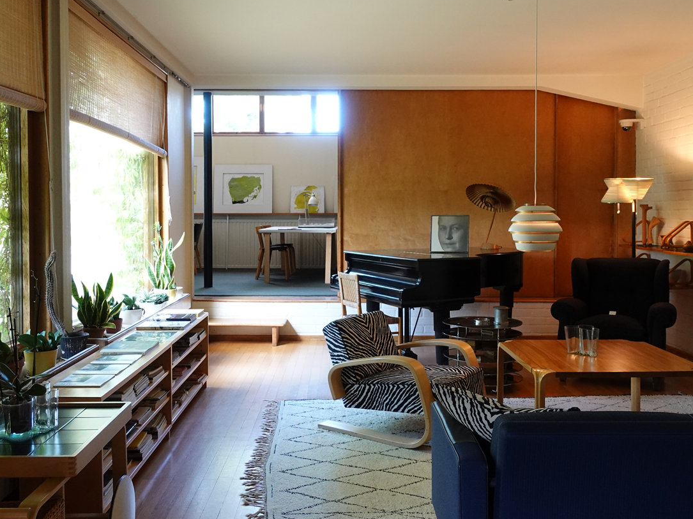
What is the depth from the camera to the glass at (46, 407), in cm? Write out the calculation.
Edges: (46, 382), (46, 431)
True size across the line of sight: about 18.5 cm
Apparent size = 431 - 382 = 49 px
Focal length: about 680 px
Depth = focal length * true size / apparent size = 680 * 18.5 / 49 = 256.7 cm
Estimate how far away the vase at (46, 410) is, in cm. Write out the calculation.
Edges: (47, 381), (46, 432)
True size across the line of sight: about 19.1 cm
Apparent size = sqrt((47 - 46)^2 + (432 - 381)^2) = 51 px
Depth = focal length * true size / apparent size = 680 * 19.1 / 51 = 254.7 cm
